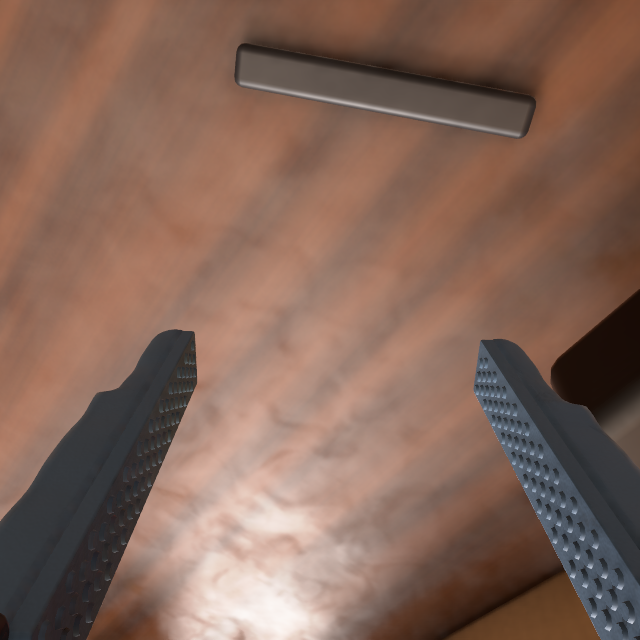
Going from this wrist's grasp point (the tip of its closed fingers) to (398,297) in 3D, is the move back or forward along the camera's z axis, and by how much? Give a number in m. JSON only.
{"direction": "forward", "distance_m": 0.127}

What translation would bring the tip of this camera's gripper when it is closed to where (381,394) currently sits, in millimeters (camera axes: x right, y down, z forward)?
(29, 30, 154)

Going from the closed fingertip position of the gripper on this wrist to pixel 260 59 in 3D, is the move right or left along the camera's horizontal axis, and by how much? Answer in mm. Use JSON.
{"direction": "left", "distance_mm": 30}

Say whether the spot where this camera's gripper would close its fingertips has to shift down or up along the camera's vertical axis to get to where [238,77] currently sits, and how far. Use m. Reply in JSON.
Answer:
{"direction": "up", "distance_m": 0.117}

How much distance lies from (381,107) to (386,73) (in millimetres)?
14

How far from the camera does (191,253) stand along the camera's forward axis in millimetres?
301

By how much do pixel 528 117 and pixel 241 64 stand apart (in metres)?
0.124

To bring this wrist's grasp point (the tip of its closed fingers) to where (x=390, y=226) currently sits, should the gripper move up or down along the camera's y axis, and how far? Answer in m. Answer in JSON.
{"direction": "up", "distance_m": 0.057}

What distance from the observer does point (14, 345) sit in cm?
34.4

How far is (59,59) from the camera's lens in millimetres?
268

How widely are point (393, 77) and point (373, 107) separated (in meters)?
0.014

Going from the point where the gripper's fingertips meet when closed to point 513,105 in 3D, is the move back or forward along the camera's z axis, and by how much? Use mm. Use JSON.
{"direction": "forward", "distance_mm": 72}

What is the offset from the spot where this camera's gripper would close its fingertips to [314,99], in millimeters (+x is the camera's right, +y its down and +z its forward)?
(-7, -108, 84)

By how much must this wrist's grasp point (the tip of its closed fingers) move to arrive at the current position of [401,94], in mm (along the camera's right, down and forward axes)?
(30, -107, 76)

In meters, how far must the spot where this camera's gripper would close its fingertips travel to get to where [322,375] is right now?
0.155

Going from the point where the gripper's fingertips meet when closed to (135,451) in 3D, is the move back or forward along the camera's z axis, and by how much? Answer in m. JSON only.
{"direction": "back", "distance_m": 0.056}

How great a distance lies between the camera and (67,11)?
25.8 cm

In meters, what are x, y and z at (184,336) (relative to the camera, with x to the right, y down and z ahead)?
(-0.038, 0.005, 0.160)

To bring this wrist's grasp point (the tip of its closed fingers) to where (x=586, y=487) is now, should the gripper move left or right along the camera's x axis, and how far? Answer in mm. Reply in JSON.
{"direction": "right", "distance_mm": 42}

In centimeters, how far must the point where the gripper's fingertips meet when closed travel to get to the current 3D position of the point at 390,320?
13.8
